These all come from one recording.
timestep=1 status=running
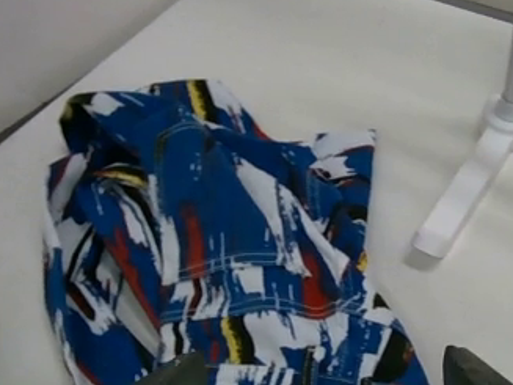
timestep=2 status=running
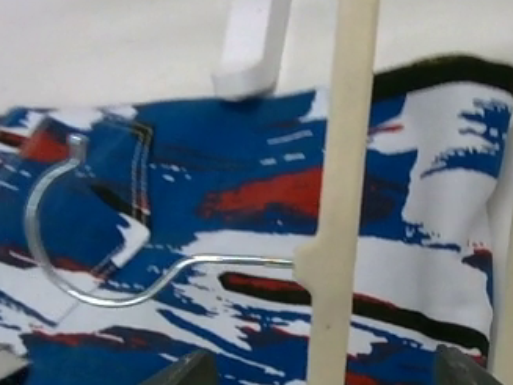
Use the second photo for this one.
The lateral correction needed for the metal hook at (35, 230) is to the left.
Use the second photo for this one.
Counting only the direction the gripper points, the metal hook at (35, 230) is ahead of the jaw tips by 7.8 inches.
